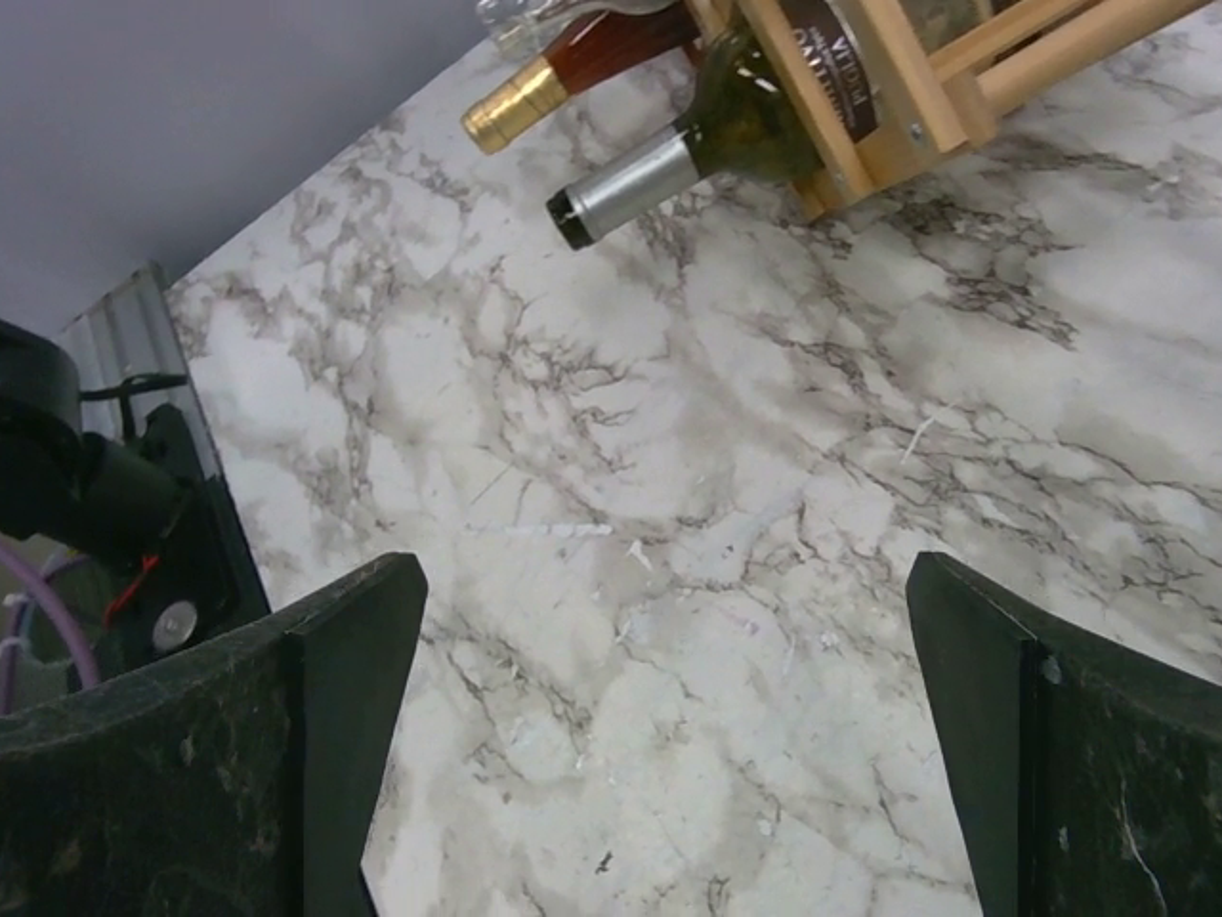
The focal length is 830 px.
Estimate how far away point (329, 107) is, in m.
0.674
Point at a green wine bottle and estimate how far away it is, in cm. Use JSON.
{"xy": [736, 134], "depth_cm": 36.7}
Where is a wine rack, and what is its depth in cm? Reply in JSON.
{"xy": [948, 90], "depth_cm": 22.0}
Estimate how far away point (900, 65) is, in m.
0.216
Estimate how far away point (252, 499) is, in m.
0.491
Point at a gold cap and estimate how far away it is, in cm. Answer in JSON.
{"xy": [533, 94], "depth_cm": 47.9}
